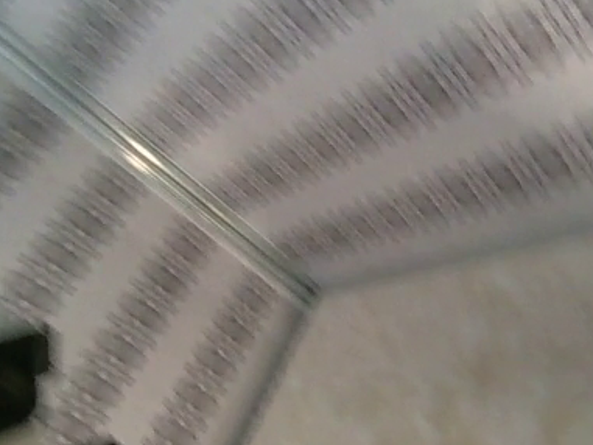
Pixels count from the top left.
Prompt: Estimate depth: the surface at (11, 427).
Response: 22.9 centimeters

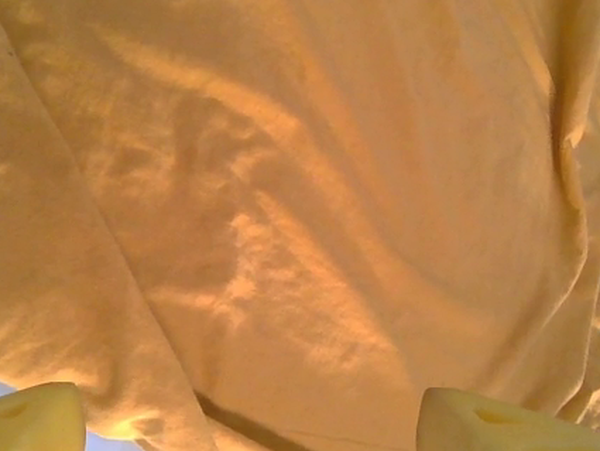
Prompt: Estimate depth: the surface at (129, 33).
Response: 21.8 centimeters

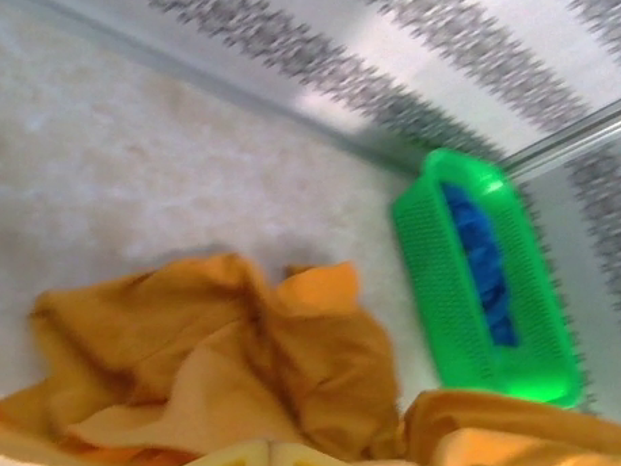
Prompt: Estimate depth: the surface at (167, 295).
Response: 46.1 centimeters

